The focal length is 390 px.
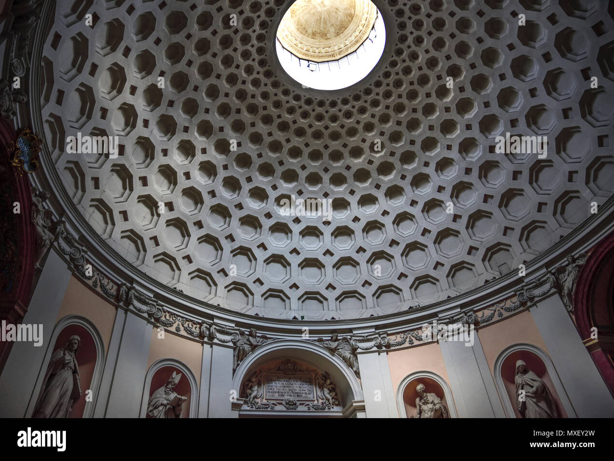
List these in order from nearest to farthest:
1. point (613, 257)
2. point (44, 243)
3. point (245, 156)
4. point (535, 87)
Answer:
point (44, 243), point (613, 257), point (535, 87), point (245, 156)

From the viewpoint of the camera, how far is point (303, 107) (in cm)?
2055

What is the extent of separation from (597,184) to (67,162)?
18746 mm

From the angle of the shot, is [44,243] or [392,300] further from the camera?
[392,300]

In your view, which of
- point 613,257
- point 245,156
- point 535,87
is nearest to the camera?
point 613,257

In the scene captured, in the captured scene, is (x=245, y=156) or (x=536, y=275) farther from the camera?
(x=245, y=156)

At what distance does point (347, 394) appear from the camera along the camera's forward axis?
54.1ft

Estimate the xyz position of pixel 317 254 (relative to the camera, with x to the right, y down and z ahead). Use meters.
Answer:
(0.56, 1.24, 20.25)

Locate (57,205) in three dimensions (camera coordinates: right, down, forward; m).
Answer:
(-7.30, -0.73, 11.53)

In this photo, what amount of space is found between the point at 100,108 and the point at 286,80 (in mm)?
9038

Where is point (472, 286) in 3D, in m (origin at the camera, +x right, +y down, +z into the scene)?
(7.27, 2.45, 17.33)

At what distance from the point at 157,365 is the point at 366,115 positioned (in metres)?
15.3

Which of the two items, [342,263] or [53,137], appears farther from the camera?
[342,263]

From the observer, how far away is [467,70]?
58.9 ft

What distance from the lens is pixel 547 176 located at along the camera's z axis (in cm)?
1652

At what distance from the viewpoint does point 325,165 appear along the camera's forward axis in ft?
69.9

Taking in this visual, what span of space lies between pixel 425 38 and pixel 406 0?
1.86 metres

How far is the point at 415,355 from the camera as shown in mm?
16495

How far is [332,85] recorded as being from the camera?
21.0m

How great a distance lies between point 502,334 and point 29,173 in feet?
54.4

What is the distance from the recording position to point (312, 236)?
21.0 metres

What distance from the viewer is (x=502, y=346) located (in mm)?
14971

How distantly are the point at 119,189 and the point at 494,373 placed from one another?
52.0 feet
